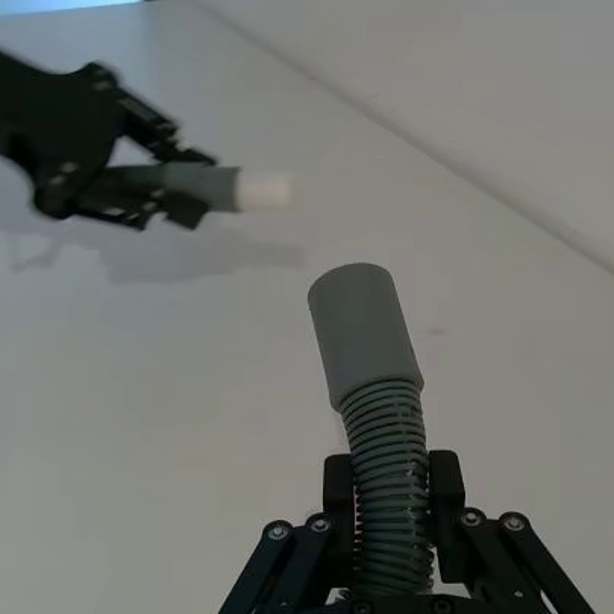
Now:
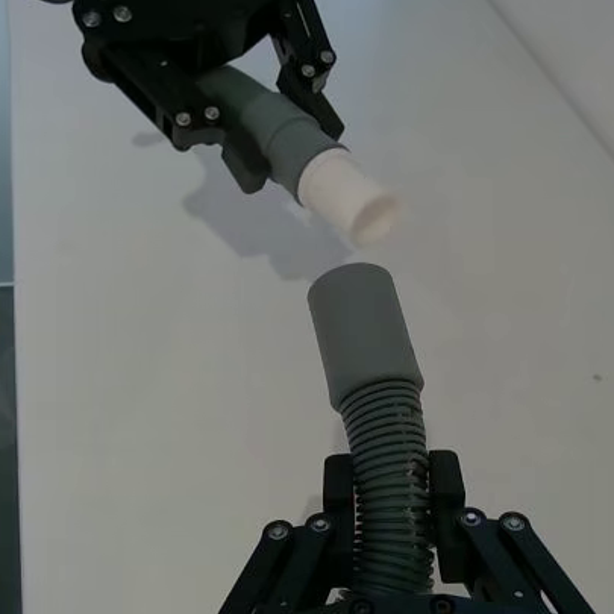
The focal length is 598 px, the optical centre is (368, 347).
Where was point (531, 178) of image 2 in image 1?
[324, 177]
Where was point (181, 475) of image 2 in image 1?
[59, 582]
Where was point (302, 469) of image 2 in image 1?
[182, 526]
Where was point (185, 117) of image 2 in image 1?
moved
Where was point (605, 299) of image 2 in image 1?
[425, 260]
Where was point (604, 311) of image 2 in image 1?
[427, 271]
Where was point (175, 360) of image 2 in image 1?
[20, 473]
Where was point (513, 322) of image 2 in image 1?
hidden
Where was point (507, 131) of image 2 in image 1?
[288, 143]
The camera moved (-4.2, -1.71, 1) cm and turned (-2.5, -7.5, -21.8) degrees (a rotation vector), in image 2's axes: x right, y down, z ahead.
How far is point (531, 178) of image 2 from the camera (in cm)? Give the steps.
Same point in image 1: (324, 177)
Lens distortion: small
Without the rotation = (324, 177) rotated by (2.5, 7.5, 21.8) degrees = (473, 158)
Parallax in x = 473 - 531 = -58 px
Pixels from centre = 473 - 368 = 105 px
Depth = (focal length × move right - pixels from centre × move ahead) / parallax = (598 × (-4.2) - 105 × 1) / (-58) = (-2511.6 - 105) / (-58) = -2616.6 / (-58) = 45.1 cm
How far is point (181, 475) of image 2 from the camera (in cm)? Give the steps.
Same point in image 1: (59, 582)
Lens distortion: small
Without the rotation = (59, 582) rotated by (2.5, 7.5, 21.8) degrees = (99, 432)
Parallax in x = 99 - 181 = -82 px
Pixels from centre = 99 - 368 = -269 px
Depth = (focal length × move right - pixels from centre × move ahead) / parallax = (598 × (-4.2) - (-269) × 1) / (-82) = (-2511.6 - (-269)) / (-82) = -2242.6 / (-82) = 27.3 cm
